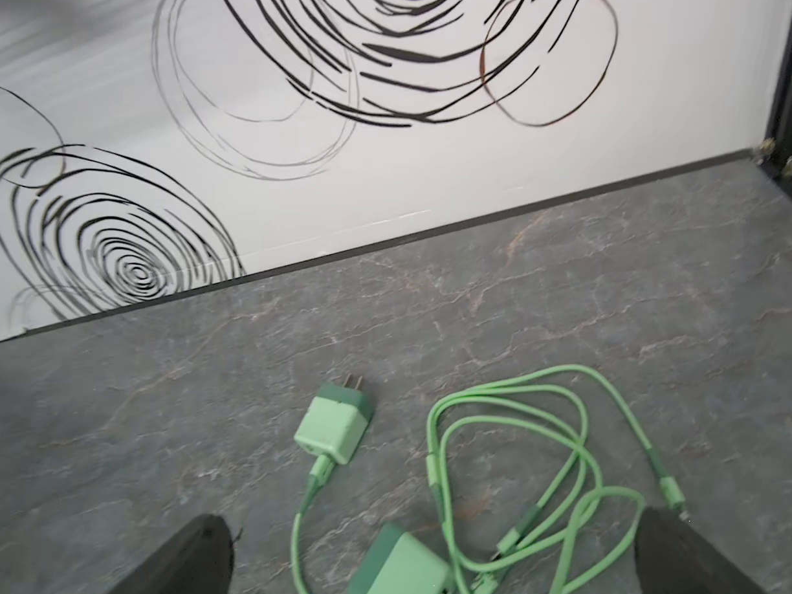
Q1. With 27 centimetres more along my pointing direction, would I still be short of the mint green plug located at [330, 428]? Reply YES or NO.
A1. NO.

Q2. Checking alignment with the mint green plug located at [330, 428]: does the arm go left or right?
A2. Left, judging by the image.

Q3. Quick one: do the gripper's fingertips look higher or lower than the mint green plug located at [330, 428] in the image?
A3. In the image, the gripper's fingertips appear lower than the mint green plug located at [330, 428].

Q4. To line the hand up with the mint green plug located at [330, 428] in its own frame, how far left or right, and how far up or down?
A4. It's 7.5 centimetres to the left and 13.5 centimetres down.

